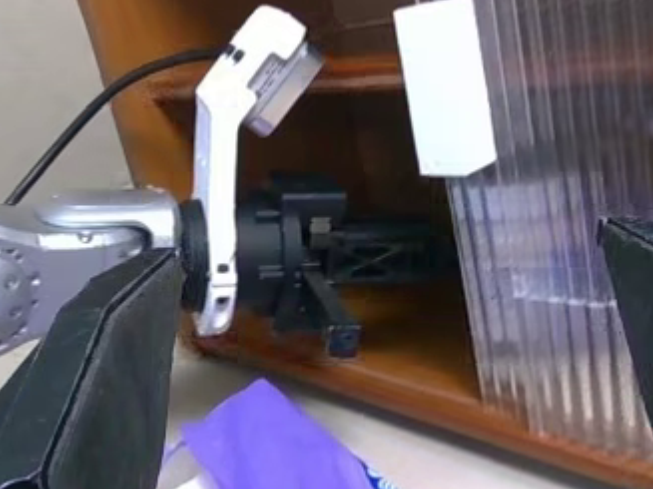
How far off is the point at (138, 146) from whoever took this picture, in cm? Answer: About 42.4 cm
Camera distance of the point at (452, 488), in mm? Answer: About 316 mm
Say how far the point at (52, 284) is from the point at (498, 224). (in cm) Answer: About 16.5 cm
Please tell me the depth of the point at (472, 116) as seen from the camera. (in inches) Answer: About 10.3 in
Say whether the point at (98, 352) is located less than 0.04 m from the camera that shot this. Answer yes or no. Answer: No
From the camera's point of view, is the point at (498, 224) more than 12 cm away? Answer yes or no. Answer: Yes
